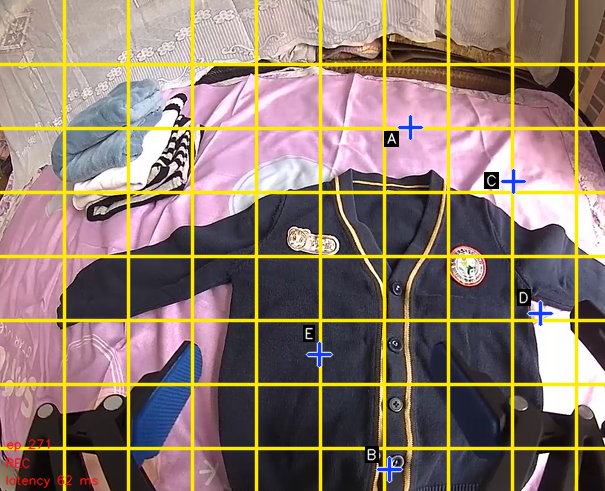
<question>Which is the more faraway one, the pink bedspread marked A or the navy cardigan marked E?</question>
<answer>The pink bedspread</answer>
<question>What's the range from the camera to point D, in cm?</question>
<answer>24.0cm</answer>
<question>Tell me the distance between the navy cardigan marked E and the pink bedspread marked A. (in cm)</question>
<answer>40.9cm</answer>
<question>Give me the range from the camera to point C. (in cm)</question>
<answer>36.2cm</answer>
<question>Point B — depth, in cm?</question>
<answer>16.8cm</answer>
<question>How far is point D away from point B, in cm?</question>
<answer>25.2cm</answer>
